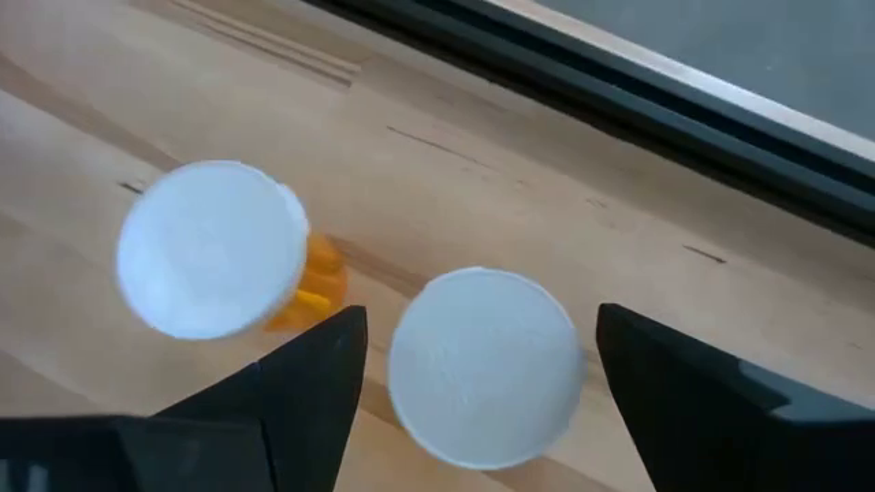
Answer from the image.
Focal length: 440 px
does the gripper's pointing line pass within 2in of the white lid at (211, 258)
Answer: no
